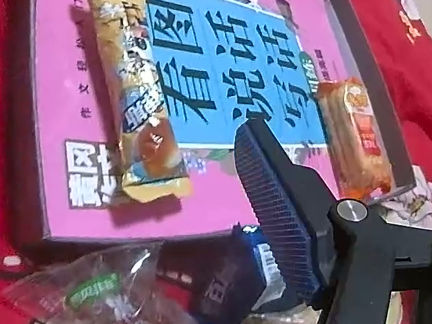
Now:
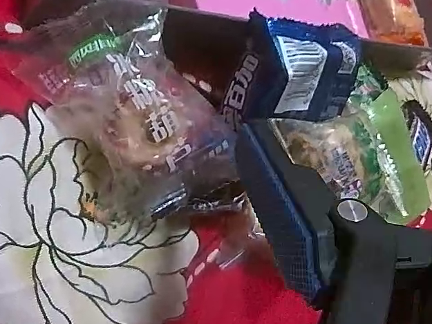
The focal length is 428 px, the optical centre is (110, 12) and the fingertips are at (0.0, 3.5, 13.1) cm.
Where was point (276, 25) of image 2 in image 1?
[256, 234]
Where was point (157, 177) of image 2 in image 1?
out of view
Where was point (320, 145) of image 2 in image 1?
out of view
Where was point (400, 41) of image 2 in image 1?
[368, 193]
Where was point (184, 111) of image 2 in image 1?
out of view
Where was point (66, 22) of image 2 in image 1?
[64, 268]
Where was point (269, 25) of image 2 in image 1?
[251, 238]
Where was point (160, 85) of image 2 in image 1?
[154, 319]
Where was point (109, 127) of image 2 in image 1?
out of view
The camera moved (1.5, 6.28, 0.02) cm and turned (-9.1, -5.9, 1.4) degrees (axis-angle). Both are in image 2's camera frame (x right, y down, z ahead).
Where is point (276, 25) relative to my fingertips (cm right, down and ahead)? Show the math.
Match in image 1: (256, 234)
Lens distortion: too large to triangulate
Depth ≈ 16.1 cm
Right of the camera ≈ 6.6 cm
Down from the camera ≈ 0.5 cm
From the fingertips = (right, down, depth) - fingertips = (6.6, 0.5, 16.1) - (0.0, 3.5, 13.1) = (6.6, -3.0, 3.0) cm
Between the fingers? no
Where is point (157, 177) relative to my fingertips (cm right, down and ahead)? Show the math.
Match in image 1: out of view, so can't triangulate
Depth ≈ 12.7 cm
Right of the camera ≈ 1.5 cm
Down from the camera ≈ 5.2 cm
From the fingertips = (right, down, depth) - fingertips = (1.5, 5.2, 12.7) - (0.0, 3.5, 13.1) = (1.5, 1.7, -0.4) cm
Between the fingers? maybe
